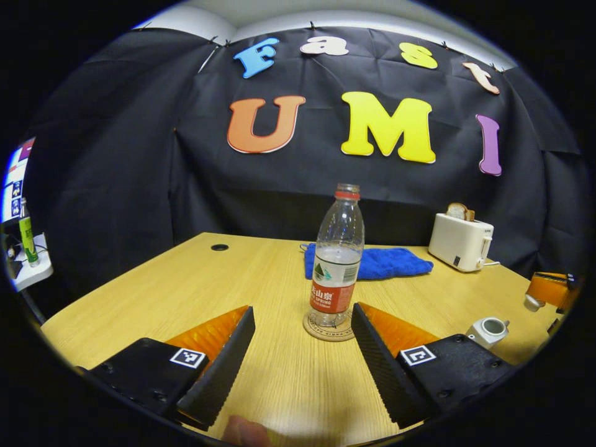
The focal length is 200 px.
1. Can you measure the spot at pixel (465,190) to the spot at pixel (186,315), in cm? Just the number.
82.7
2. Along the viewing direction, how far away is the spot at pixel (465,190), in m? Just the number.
0.485
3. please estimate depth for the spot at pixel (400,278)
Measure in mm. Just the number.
357
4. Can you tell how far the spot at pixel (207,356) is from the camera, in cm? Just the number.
6.5
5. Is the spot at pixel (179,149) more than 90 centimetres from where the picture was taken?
No.
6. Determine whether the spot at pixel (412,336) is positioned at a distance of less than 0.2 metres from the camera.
Yes.
